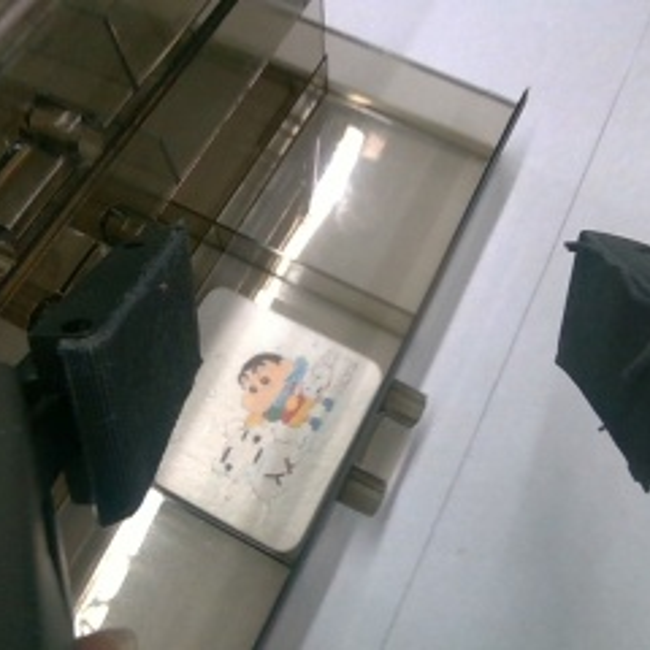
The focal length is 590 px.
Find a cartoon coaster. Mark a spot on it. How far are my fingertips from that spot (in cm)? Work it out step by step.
Where the fingertips would meet: pixel (367, 299), depth ≈ 10.8 cm
Cartoon coaster: pixel (283, 391), depth ≈ 17.1 cm
Ahead = object depth - fingertip depth = 17.1 - 10.8 = 6.3 cm
Right of the fingertips ≈ -2.2 cm
Down from the fingertips ≈ 2.4 cm
Distance = √(ahead² + right² + down²) = √(6.3² + (-2.2)² + 2.4²) = 7.1 cm
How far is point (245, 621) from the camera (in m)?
0.149
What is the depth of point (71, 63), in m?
0.104
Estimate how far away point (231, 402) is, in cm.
17.0
